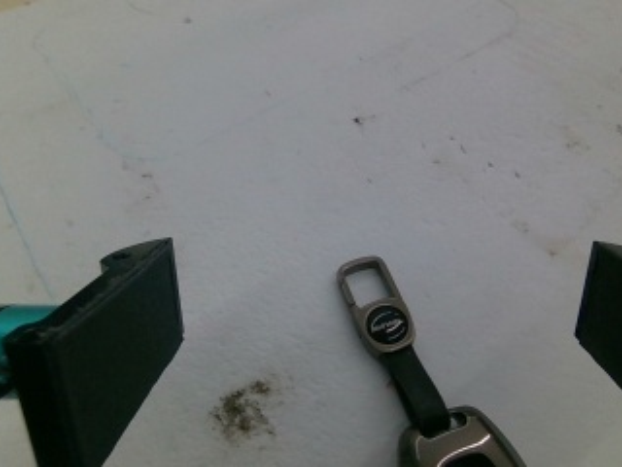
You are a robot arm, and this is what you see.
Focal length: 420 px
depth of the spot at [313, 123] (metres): 0.234
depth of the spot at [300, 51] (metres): 0.273
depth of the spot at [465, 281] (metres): 0.175
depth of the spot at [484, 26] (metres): 0.283
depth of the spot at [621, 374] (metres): 0.082
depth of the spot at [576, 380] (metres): 0.150
